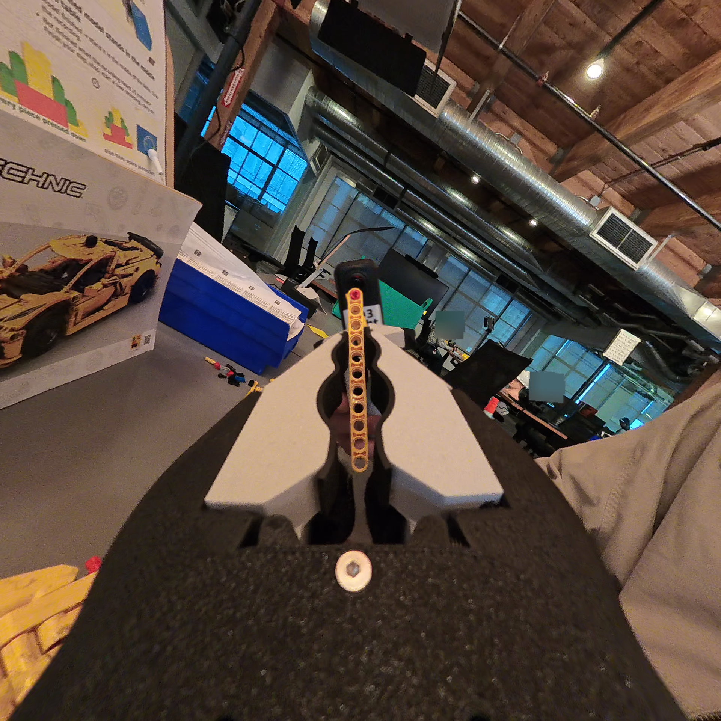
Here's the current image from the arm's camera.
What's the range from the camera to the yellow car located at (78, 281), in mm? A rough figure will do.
238mm.
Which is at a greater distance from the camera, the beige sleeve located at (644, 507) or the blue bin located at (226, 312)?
The blue bin.
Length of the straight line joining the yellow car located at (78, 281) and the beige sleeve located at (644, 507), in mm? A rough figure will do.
583mm.
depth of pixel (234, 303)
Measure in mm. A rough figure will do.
448mm.
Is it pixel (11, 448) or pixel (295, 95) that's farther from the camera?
Pixel (295, 95).
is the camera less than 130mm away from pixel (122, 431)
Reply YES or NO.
NO.
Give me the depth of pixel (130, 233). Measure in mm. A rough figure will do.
268mm.
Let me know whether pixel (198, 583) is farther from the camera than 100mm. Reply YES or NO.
NO.
